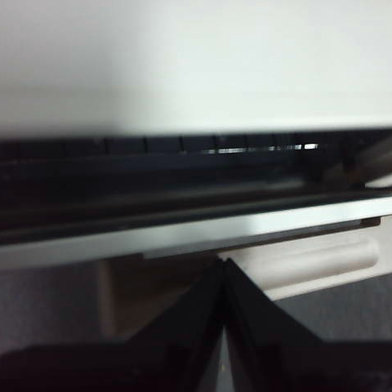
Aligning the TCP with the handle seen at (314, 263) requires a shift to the right.
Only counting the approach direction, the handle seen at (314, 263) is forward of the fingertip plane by 51mm.
